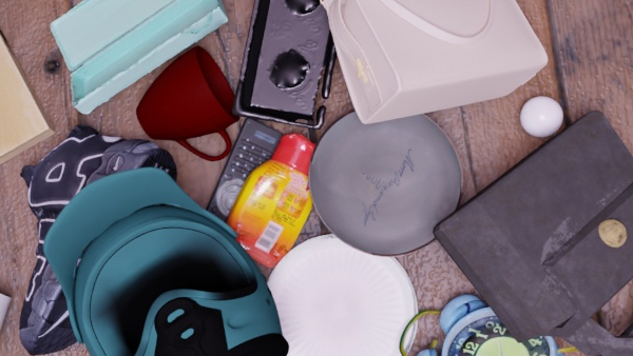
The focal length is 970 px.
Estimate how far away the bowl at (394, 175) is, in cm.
95.6
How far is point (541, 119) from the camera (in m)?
0.925
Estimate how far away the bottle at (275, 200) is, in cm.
97.5
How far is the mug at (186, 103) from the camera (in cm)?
99.4
